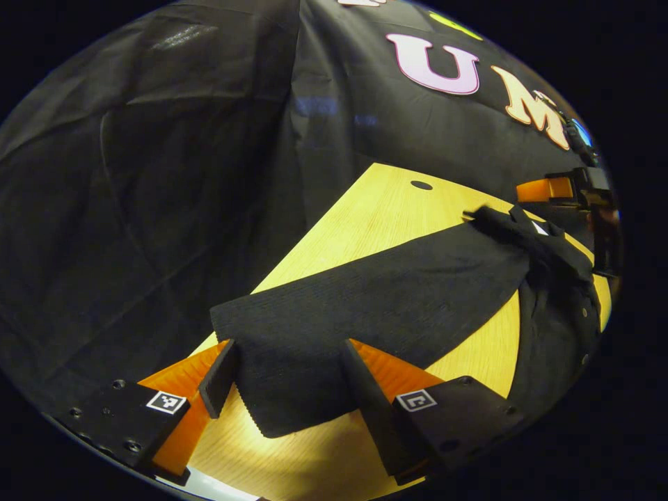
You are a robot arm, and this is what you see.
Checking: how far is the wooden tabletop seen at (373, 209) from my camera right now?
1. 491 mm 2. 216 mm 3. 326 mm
3.
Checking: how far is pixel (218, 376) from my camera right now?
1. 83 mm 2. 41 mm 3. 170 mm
1.
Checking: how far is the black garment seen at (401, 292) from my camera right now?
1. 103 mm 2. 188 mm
2.
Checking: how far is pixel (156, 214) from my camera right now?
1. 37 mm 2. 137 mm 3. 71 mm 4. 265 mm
4.
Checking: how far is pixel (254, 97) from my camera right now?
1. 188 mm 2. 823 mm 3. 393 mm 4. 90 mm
3.
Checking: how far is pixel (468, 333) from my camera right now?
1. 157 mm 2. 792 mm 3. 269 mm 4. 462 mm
1.
